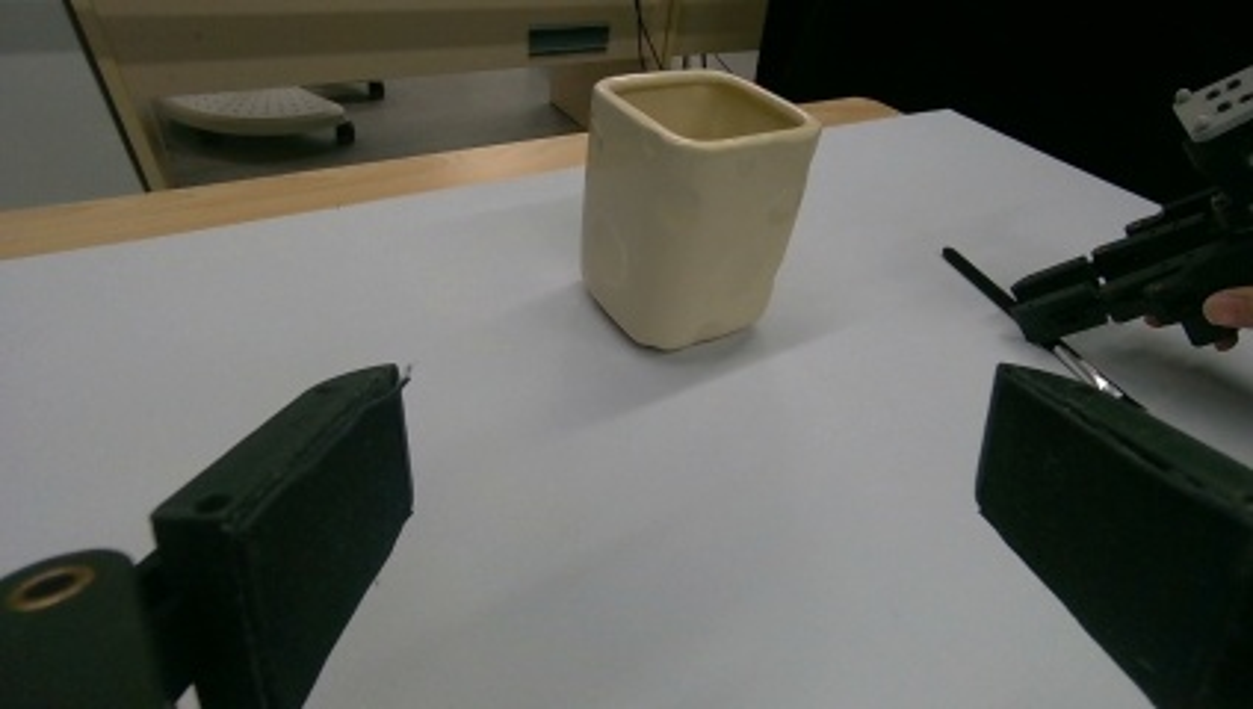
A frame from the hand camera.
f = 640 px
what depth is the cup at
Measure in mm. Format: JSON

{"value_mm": 269}

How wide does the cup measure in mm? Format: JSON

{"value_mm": 95}

